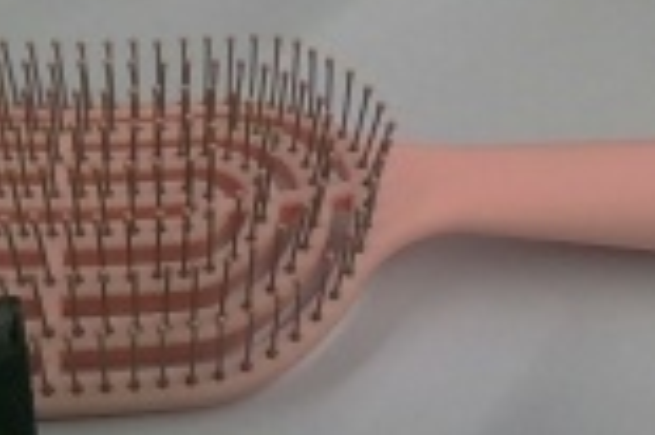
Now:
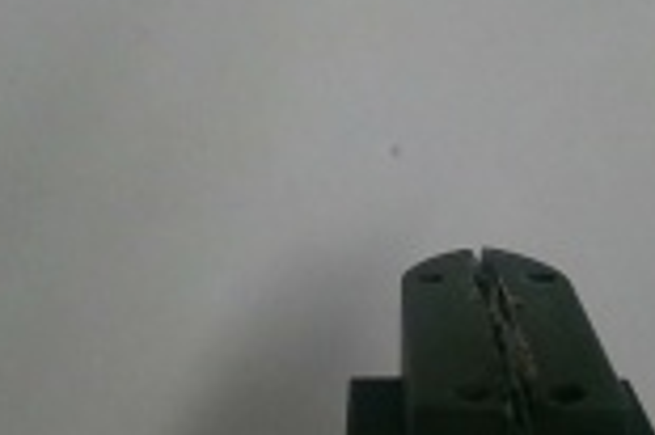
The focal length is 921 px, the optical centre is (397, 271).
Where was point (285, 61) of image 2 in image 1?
out of view
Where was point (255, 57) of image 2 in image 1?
out of view
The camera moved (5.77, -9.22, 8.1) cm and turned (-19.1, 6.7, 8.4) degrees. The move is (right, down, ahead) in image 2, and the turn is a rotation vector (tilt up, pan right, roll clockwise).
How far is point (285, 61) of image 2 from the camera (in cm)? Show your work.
Match in image 1: out of view, so can't triangulate
Depth ≈ 13.9 cm
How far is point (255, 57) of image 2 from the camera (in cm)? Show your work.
Match in image 1: out of view, so can't triangulate
Depth ≈ 13.9 cm
